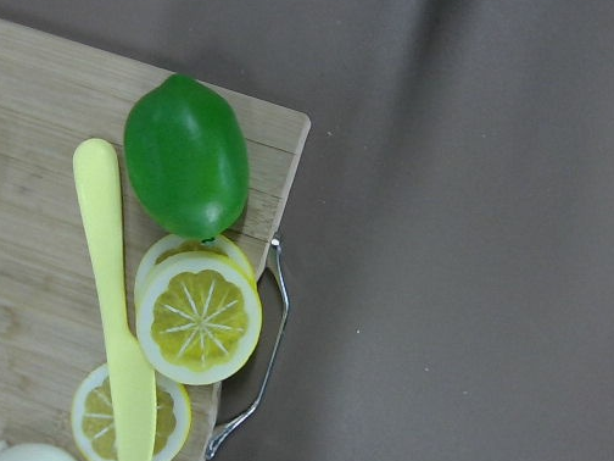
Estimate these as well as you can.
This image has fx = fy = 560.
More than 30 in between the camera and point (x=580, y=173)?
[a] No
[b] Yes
a
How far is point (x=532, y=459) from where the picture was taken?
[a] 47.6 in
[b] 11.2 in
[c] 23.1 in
b
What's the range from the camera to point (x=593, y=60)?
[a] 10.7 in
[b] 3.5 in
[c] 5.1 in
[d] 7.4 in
a
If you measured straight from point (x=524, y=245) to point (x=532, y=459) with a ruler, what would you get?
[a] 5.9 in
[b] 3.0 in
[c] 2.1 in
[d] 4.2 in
d
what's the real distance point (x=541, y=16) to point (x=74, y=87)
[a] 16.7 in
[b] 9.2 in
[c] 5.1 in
b
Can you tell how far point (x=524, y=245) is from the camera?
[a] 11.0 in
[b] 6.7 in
a
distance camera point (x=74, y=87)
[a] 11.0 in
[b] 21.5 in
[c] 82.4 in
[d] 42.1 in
a
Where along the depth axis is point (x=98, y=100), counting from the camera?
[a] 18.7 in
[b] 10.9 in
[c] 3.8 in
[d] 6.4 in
b
